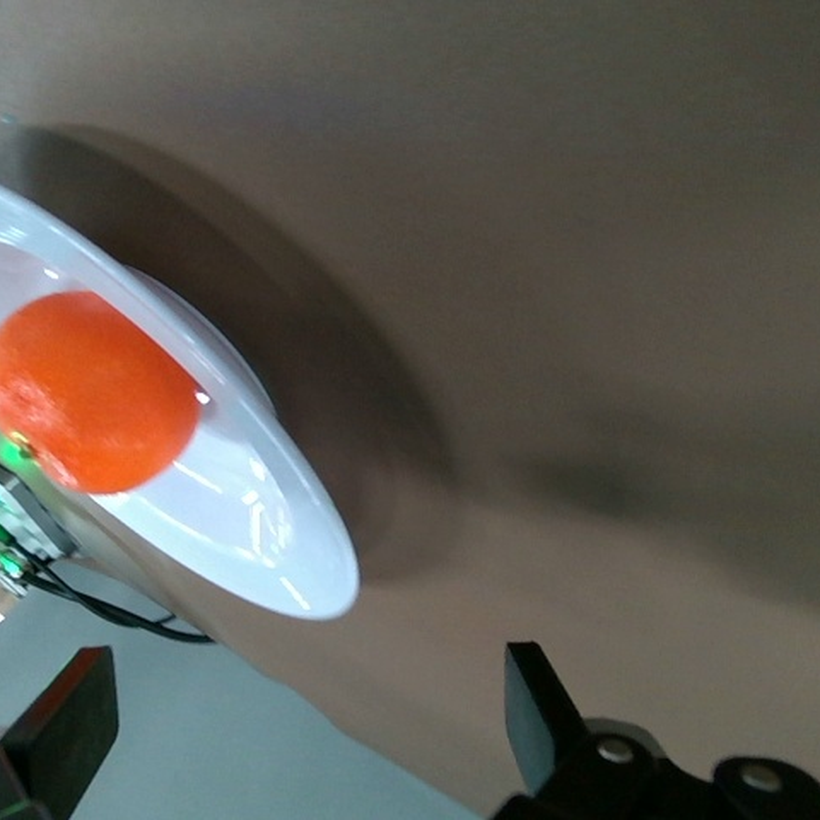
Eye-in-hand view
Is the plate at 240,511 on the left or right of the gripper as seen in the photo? Easy: left.
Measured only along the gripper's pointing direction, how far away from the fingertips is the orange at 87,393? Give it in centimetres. It's 5 cm.
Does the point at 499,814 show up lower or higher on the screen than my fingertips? In the picture, the point at 499,814 appears lower than the fingertips.
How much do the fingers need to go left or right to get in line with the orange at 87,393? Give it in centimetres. 7 cm to the left.
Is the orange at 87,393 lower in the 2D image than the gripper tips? No.
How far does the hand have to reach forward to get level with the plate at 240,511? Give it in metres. Approximately 0.11 m.
